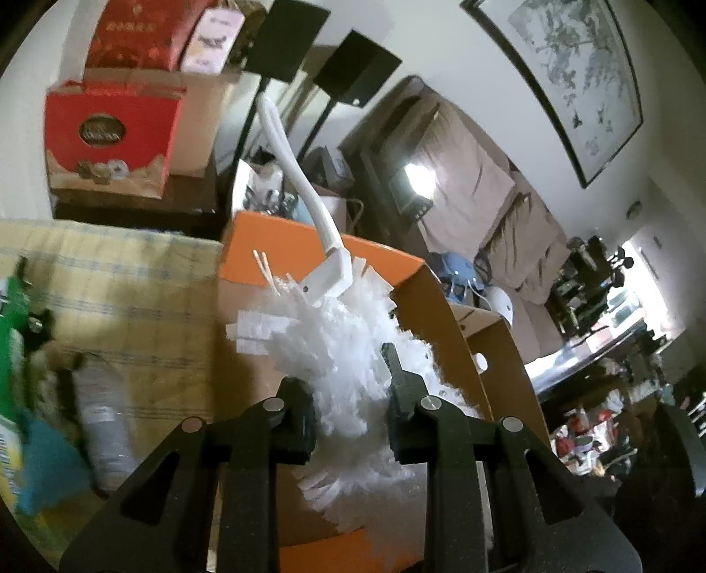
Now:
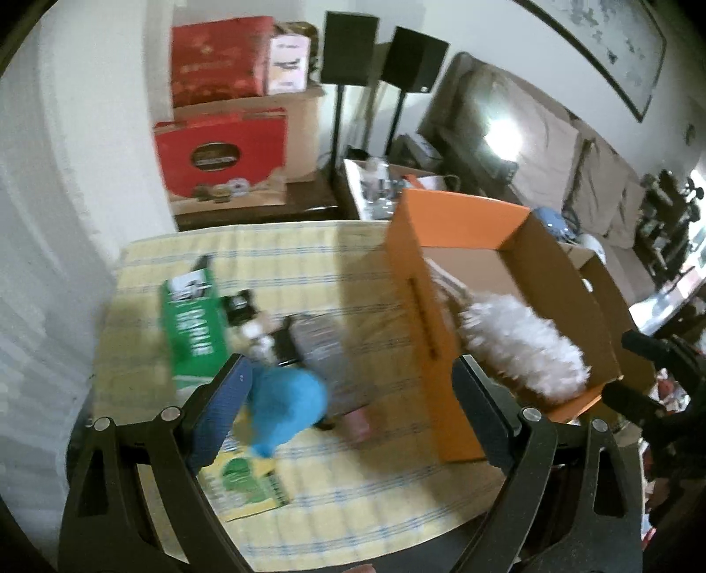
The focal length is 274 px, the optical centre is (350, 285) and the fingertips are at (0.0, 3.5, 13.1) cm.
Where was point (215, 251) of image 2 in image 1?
[40, 251]
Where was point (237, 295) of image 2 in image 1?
[39, 315]
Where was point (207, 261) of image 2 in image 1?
[25, 264]
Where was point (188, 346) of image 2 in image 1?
out of view
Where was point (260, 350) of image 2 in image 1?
[45, 386]
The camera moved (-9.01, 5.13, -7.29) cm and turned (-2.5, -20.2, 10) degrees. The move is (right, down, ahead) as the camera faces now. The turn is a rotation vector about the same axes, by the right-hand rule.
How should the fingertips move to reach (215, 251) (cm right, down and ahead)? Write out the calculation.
Match in image 1: (40, 251)
Lens distortion: too large to triangulate
Depth by eye ≈ 31.9 cm
Right of the camera ≈ -17.4 cm
Down from the camera ≈ -4.3 cm
From the fingertips = (right, down, depth) − fingertips = (-17.4, -4.3, 31.9) − (0.0, 3.5, 13.1) = (-17.4, -7.8, 18.8) cm
If I closed now, would that point be between the fingertips? no
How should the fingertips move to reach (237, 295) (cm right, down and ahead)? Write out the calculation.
Match in image 1: (39, 315)
Lens distortion: too large to triangulate
Depth by eye ≈ 27.8 cm
Right of the camera ≈ -12.3 cm
Down from the camera ≈ 1.1 cm
From the fingertips = (right, down, depth) − fingertips = (-12.3, 1.1, 27.8) − (0.0, 3.5, 13.1) = (-12.3, -2.4, 14.7) cm
If I closed now, would that point be between the fingertips? no
